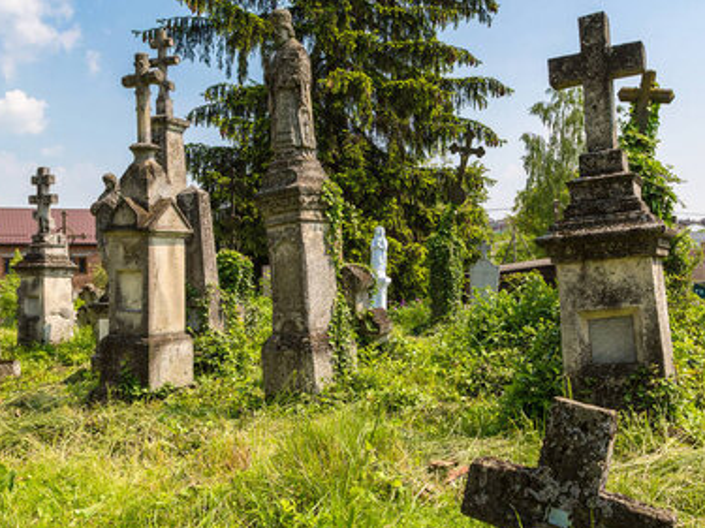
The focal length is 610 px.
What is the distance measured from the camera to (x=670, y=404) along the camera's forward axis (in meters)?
4.08

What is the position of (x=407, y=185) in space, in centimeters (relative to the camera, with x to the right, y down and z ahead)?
(156, -223, 1747)

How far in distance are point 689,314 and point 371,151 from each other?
1214 cm

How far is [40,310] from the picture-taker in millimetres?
12237

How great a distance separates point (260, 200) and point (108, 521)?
3448 mm

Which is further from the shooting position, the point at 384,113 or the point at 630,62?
the point at 384,113

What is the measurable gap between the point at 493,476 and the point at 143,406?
4.49 metres

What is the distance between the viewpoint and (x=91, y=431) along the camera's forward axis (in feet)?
17.2

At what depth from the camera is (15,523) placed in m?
3.29

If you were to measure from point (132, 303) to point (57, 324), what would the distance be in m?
6.66

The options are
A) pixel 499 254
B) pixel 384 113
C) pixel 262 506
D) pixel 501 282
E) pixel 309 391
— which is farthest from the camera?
pixel 499 254

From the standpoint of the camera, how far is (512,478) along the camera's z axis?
7.43 ft

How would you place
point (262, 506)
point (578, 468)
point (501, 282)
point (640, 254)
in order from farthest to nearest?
point (501, 282) > point (640, 254) > point (262, 506) > point (578, 468)

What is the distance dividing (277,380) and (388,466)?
2.65 m

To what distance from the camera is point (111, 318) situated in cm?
676

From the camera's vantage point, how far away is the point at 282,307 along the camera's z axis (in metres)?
6.03

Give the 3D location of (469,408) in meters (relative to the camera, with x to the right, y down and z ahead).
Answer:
(0.94, 1.17, 4.87)

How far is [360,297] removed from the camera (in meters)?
8.37

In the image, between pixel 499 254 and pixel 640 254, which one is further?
pixel 499 254

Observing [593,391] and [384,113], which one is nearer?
[593,391]

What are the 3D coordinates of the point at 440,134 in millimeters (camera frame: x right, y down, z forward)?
(2588, -3765, 17899)

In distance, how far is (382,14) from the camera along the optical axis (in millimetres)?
17482

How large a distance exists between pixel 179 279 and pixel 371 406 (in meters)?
2.94
